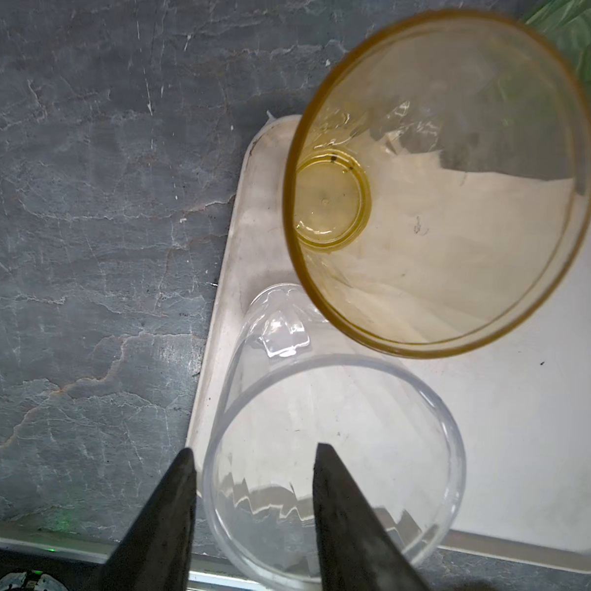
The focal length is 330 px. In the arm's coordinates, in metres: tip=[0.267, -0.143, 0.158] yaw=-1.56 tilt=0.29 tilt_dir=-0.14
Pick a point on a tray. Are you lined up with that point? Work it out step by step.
Tray: at (579, 403)
Spot straight below the gripper: (246, 320)
Error right in the image ≈ 0.260 m
Error up in the image ≈ -0.066 m
Image right, in the arm's axes = (cos(yaw), sin(yaw)) = (cos(-1.56), sin(-1.56)) = (0.011, -1.000)
Image up, in the arm's axes = (-sin(yaw), cos(yaw)) = (1.000, 0.011)
Move = error right × image right + error up × image up = 0.260 × (0.011, -1.000) + (-0.066) × (1.000, 0.011) = (-0.063, -0.261) m
Target = tip + move = (0.267, -0.143) + (-0.063, -0.261) = (0.204, -0.404) m
Length of the move = √((-0.063)² + (-0.261)²) = 0.268 m
Lined up (within 0.02 m)? 0.268 ≥ 0.02, so no
